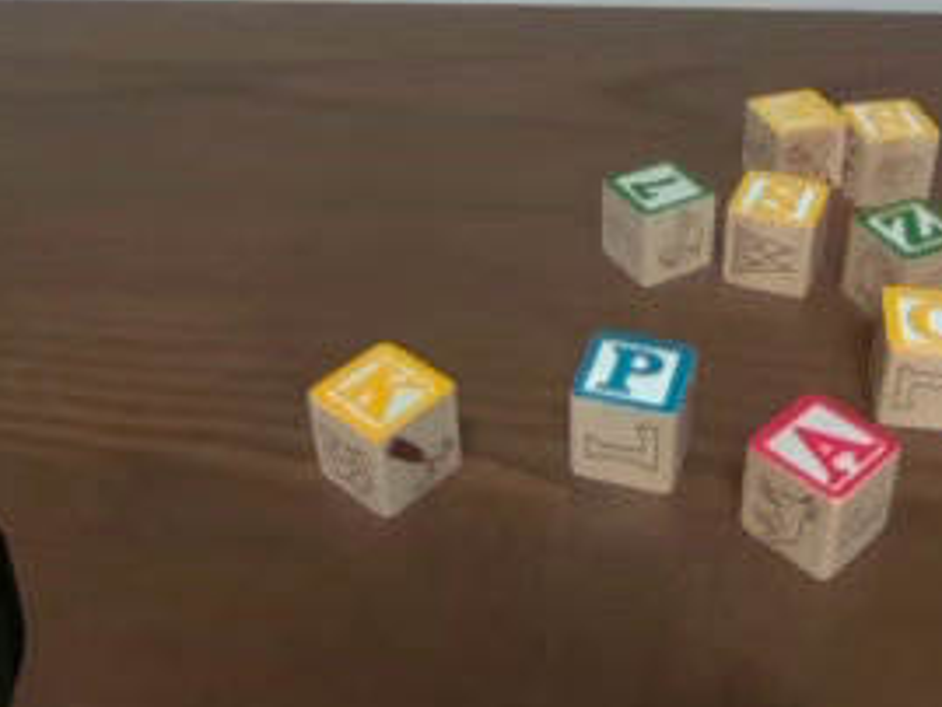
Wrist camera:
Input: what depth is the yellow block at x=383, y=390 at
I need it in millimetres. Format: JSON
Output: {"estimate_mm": 314}
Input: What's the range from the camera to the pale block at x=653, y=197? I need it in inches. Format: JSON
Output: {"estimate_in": 16}
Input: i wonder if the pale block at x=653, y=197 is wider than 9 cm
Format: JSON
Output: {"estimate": false}
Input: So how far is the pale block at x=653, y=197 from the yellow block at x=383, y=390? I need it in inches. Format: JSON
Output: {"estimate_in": 5}
